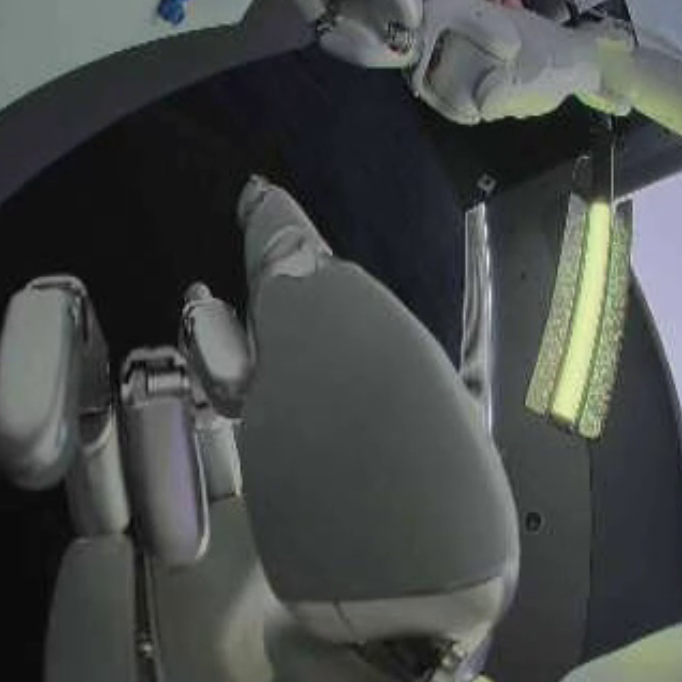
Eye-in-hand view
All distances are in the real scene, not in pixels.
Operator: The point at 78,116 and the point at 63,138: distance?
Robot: 24 mm
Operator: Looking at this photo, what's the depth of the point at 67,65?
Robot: 112 mm
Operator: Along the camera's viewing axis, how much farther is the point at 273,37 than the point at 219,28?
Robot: 156 mm
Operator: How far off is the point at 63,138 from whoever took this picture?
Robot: 170 mm
